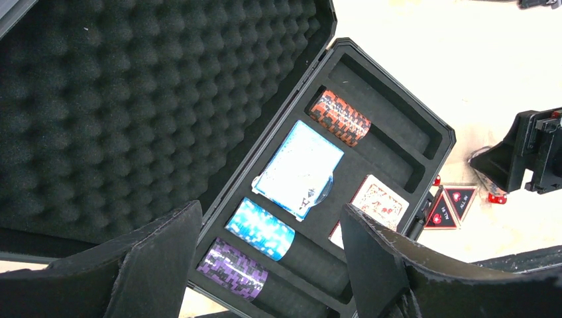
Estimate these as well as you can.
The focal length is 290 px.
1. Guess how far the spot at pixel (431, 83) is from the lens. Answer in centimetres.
43.4
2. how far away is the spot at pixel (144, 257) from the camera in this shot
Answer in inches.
3.4
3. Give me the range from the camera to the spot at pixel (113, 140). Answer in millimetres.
211
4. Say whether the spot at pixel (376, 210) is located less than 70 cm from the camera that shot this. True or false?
True
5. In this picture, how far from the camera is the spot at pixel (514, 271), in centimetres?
46.5
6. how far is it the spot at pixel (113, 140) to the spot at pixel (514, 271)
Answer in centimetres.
59.9
